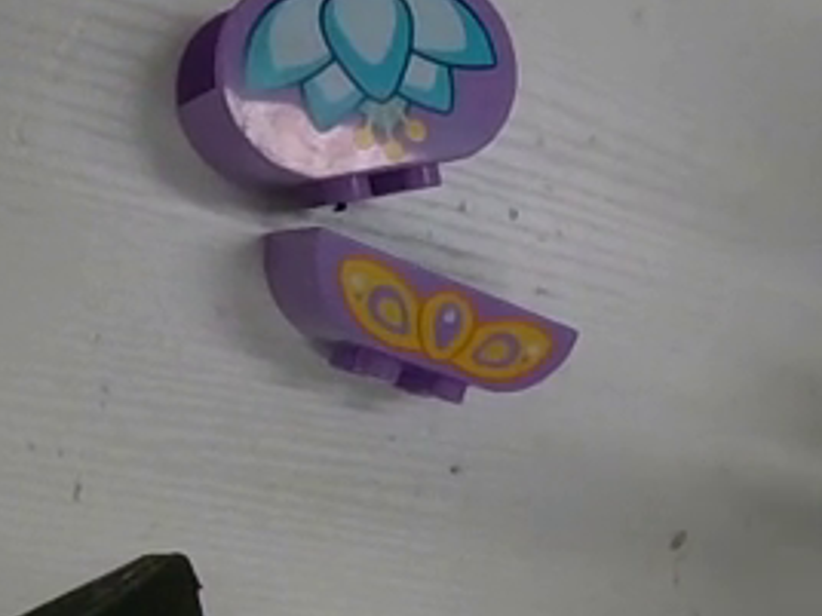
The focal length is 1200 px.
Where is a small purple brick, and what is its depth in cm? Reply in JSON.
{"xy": [394, 323], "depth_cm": 24.1}
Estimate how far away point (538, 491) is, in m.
0.300
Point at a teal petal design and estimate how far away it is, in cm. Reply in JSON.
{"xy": [369, 26], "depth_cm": 23.2}
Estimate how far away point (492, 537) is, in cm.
29.5
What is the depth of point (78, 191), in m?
0.236
